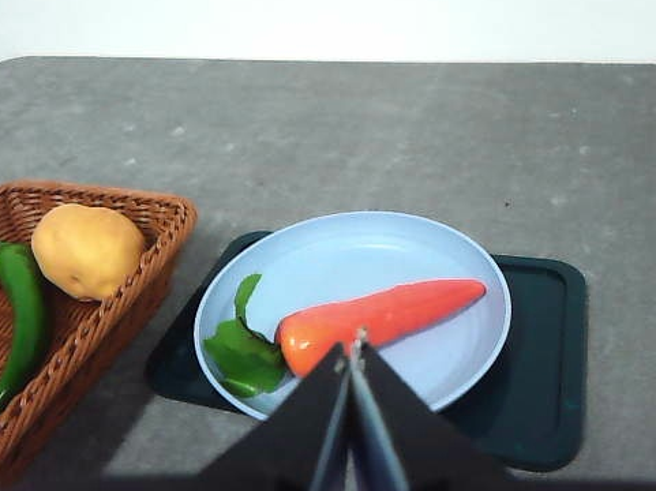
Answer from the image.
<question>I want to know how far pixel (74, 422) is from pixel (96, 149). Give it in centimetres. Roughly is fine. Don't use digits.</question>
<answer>Thirty-seven centimetres.</answer>
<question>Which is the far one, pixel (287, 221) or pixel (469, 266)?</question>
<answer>Pixel (287, 221).</answer>
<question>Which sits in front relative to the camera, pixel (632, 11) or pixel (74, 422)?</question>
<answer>Pixel (74, 422).</answer>
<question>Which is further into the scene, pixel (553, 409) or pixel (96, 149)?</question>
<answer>Pixel (96, 149).</answer>
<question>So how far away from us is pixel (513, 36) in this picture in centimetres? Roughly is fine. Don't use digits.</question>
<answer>Sixty-nine centimetres.</answer>
